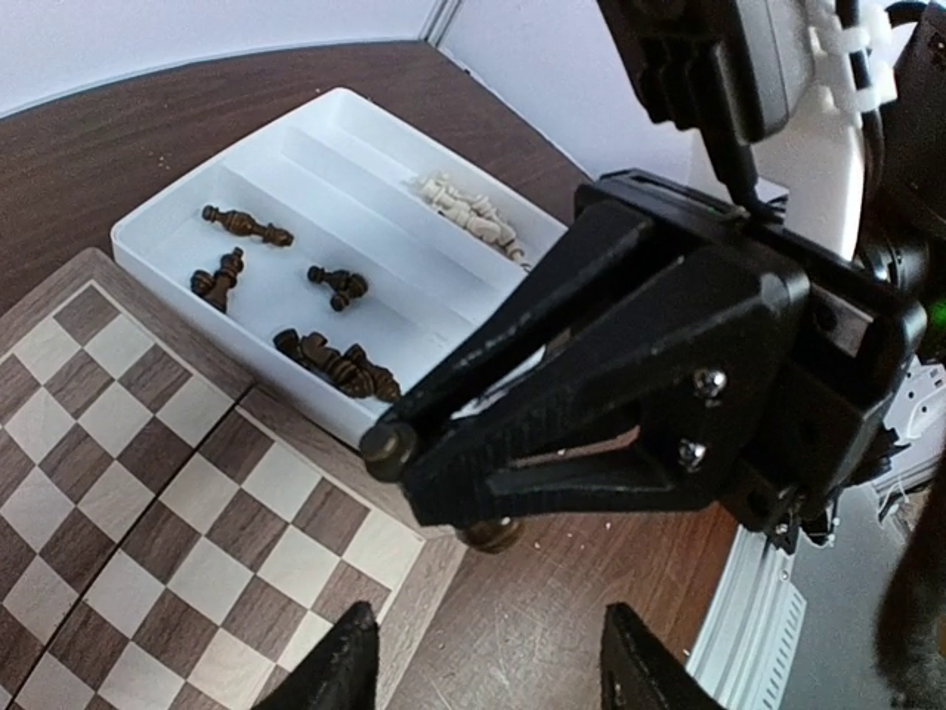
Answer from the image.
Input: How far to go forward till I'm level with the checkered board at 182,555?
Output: 0.070m forward.
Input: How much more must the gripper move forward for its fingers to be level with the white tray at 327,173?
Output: Around 0.341m to go.
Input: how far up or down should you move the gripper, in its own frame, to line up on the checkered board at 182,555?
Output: You'd move 0.066m down.
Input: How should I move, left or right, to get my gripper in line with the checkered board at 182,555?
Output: Left, as far as I can tell.
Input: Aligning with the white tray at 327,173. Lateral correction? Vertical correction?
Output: Translate 0.134m to the left and 0.079m up.
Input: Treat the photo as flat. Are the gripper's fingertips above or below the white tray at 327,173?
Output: In the photo, the gripper's fingertips are below the white tray at 327,173.
